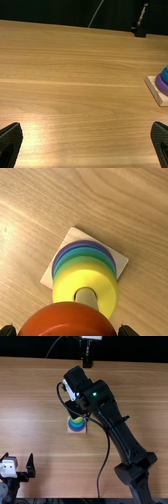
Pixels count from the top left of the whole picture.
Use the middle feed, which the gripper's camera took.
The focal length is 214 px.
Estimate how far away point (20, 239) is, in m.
0.290
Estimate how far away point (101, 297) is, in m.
0.160
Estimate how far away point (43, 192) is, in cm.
28.1
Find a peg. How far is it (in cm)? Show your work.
Position in the image: (85, 297)
Opposite edges: (76, 292), (97, 301)
Size in the image = sqrt((97 - 76)**2 + (301 - 292)**2) = 23 px
Actual size ~ 1.6 cm
Depth = focal length * actual size / size in the image = 214 * 1.6 / 23 = 14.9 cm
